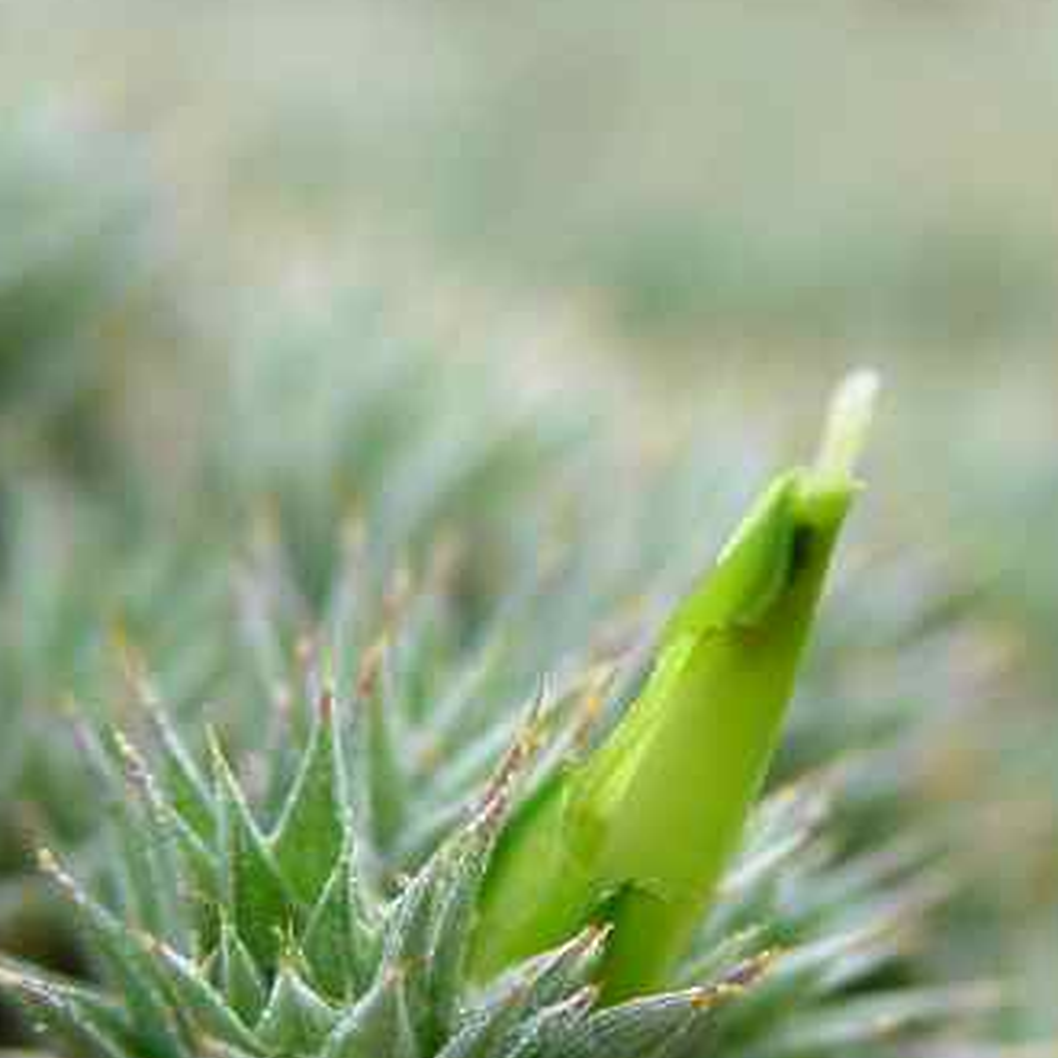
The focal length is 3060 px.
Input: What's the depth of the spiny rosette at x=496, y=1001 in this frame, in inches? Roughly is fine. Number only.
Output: 4
